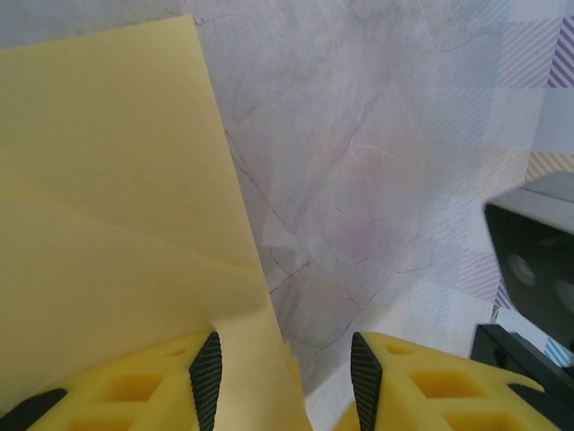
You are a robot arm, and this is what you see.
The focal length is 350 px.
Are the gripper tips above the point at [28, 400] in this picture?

yes

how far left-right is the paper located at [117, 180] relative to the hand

left by 32 millimetres

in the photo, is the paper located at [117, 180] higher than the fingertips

yes

